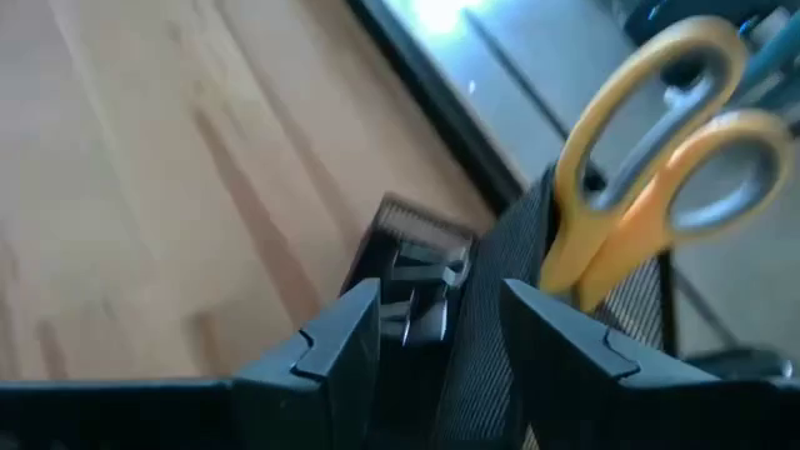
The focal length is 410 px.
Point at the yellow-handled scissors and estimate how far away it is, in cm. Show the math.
Location: (620, 225)
Opposite edges: (598, 92), (685, 238)
Size in pixels = sqrt((685 - 598)^2 + (238 - 92)^2) = 170 px
Real size: about 5.8 cm
Distance = focal length * real size / size in pixels = 410 * 5.8 / 170 = 14.0 cm
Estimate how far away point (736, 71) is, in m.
0.125
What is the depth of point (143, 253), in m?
0.182
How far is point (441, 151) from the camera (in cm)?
27.2
